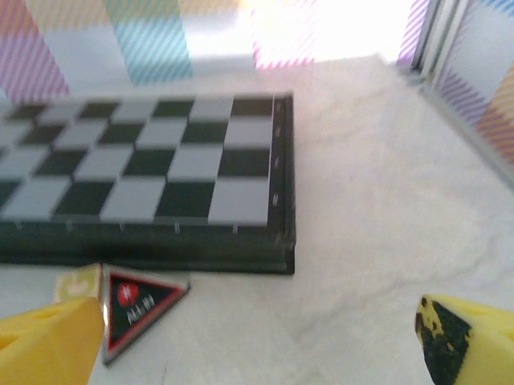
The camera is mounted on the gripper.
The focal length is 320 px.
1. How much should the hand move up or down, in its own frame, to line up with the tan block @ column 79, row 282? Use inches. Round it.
down 3 inches
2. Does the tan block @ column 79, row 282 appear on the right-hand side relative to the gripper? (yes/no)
no
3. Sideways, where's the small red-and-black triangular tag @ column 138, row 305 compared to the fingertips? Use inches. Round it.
left 3 inches
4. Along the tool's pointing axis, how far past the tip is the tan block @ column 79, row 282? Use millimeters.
100 millimeters
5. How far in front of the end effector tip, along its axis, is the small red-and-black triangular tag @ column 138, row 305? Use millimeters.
88 millimeters
